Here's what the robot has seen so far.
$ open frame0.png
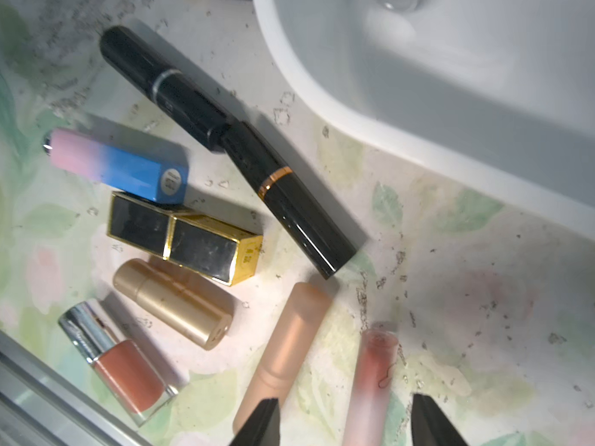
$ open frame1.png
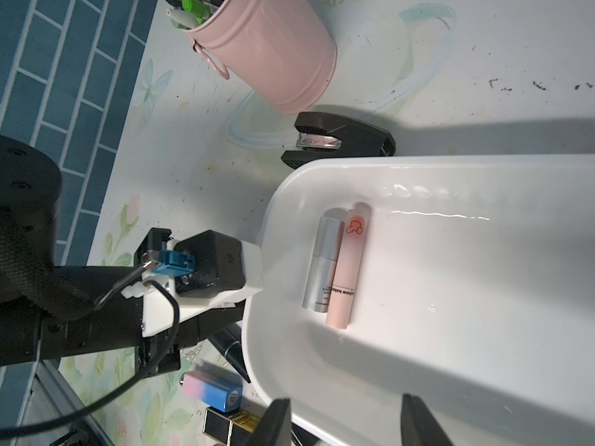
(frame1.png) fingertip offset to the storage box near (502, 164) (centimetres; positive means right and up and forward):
[+9.0, +5.2, +10.0]
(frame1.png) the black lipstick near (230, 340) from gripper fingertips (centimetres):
23.2
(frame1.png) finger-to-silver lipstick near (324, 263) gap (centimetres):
15.6
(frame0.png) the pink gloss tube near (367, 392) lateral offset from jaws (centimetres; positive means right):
+1.3
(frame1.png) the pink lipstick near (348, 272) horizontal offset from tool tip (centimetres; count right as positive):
+0.7
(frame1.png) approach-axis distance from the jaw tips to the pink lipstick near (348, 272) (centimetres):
14.1
